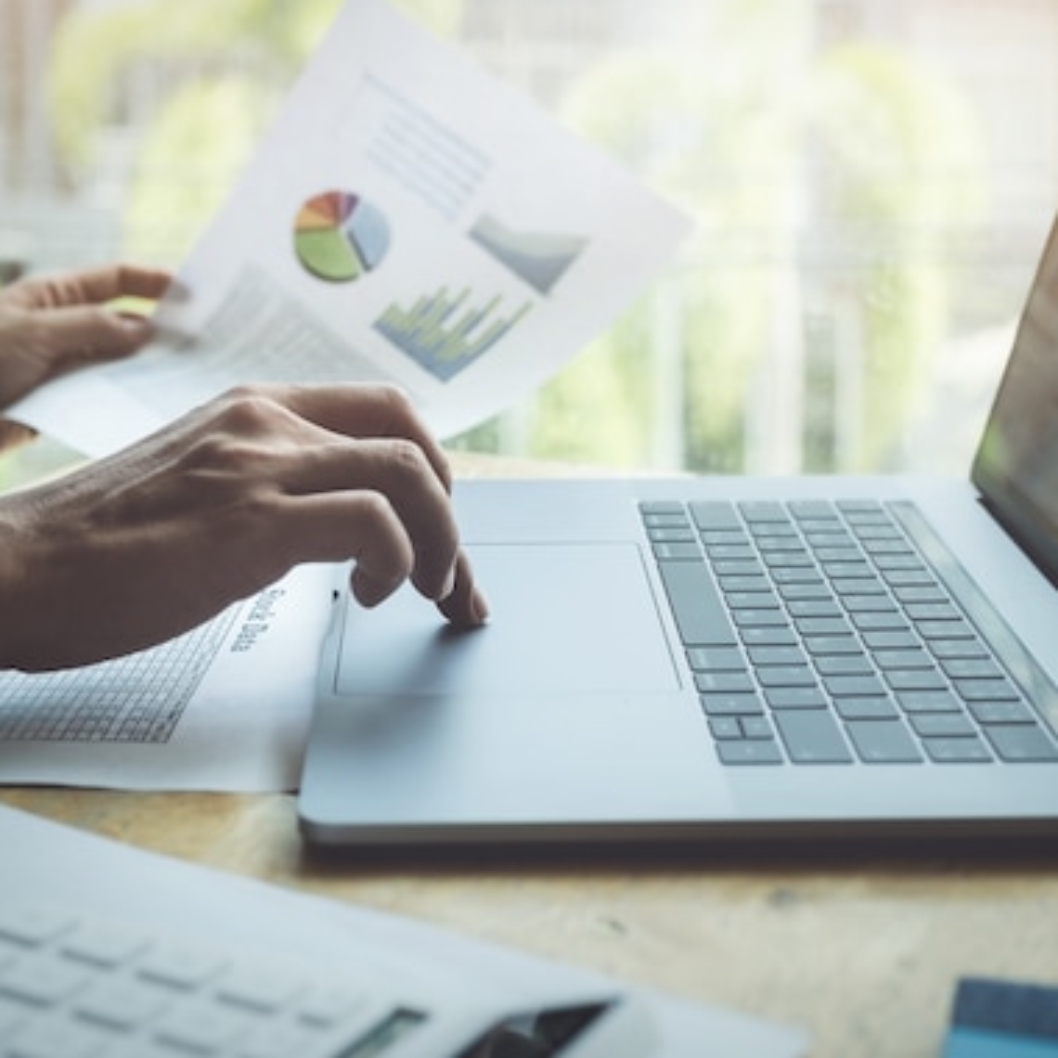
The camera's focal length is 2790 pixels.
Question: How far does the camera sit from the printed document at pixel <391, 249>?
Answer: approx. 1.339m

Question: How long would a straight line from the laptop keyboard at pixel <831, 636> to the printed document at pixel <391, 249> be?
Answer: approx. 0.425m

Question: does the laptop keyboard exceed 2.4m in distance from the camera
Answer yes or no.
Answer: no

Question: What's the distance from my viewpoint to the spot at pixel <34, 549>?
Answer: approx. 0.955m

